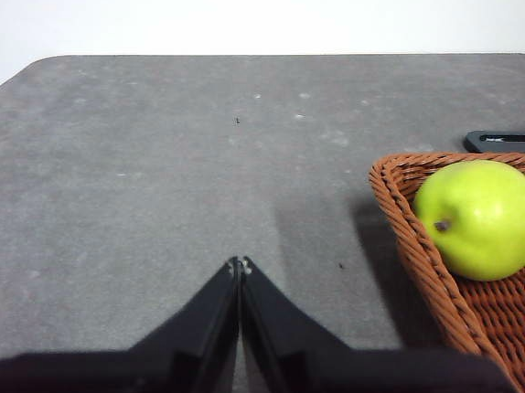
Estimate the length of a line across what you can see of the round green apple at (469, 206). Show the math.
Physical span: about 6.9 cm
Edges: (469, 161), (469, 277)
Apparent span = 277 - 161 = 116 px
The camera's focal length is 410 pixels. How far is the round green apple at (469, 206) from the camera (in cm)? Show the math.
Depth = focal length * physical span / apparent span = 410 * 6.9 / 116 = 24.4 cm
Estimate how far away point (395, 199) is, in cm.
25.6
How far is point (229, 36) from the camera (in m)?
0.710
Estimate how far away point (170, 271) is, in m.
0.292
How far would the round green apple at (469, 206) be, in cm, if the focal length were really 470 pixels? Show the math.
Depth = focal length * physical span / apparent span = 470 * 6.9 / 116 = 28.0 cm
